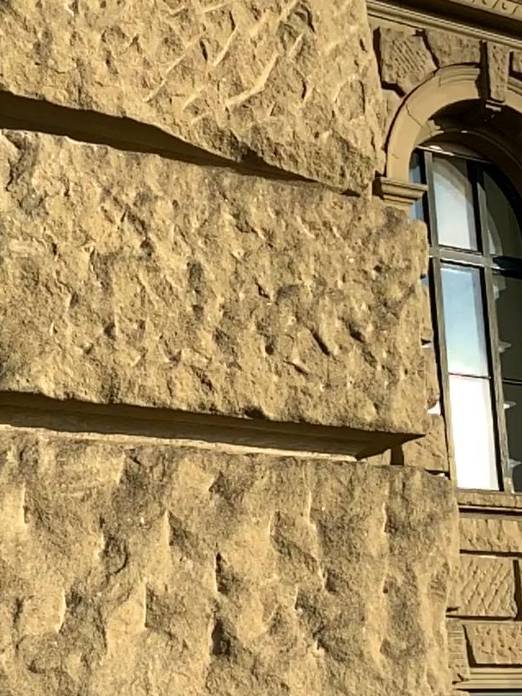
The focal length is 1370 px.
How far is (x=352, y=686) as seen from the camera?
7.28 feet

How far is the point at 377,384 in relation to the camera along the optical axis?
245 cm

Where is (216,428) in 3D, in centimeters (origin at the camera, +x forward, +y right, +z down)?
(225, -7, 13)

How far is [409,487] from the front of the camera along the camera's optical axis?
2385mm

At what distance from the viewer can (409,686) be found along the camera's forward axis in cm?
226

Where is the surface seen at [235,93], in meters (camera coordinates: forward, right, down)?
(2.55, -0.05, -0.46)

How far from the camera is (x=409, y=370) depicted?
8.17 ft

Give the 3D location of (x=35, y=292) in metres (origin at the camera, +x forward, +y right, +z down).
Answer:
(2.17, -0.36, -0.09)

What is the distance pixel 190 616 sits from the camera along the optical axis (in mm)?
2109

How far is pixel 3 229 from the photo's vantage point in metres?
2.17

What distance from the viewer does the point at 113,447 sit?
84.1 inches

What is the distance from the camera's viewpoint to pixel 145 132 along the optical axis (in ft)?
7.88
